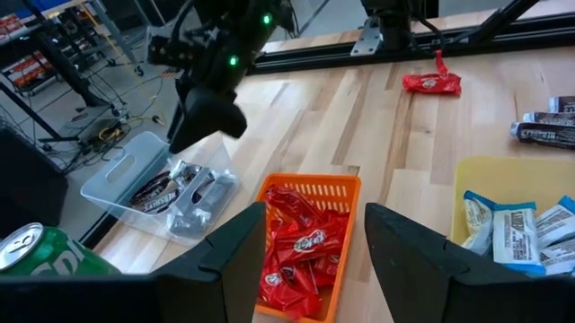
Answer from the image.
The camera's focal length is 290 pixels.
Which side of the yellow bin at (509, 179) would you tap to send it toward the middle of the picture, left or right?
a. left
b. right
b. right
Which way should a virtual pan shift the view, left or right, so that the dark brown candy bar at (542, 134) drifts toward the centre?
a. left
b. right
b. right
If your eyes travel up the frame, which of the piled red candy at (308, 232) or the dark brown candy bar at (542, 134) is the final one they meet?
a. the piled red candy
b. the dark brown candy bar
b. the dark brown candy bar
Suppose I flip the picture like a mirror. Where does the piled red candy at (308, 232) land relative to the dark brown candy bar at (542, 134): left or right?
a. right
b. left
a. right
